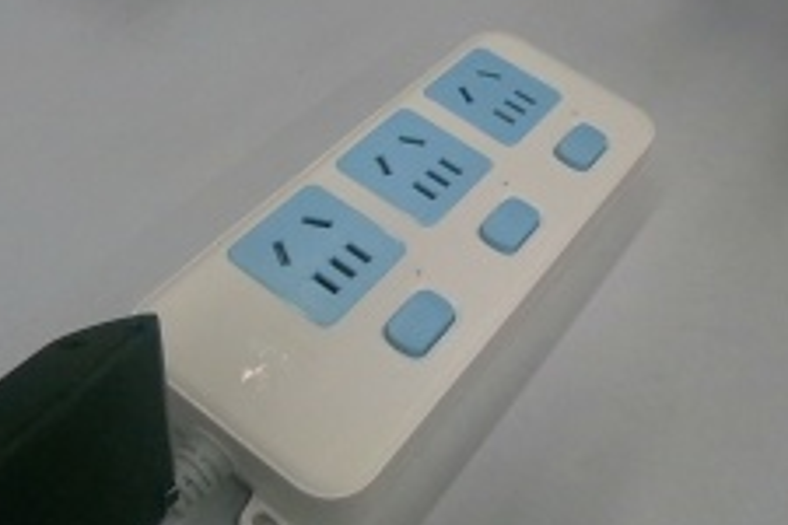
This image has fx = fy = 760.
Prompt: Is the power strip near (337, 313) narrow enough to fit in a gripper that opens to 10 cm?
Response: Yep

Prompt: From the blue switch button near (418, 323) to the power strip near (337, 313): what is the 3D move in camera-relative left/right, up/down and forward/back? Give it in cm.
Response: 2.0 cm left, then 0.3 cm up, then 0.1 cm back

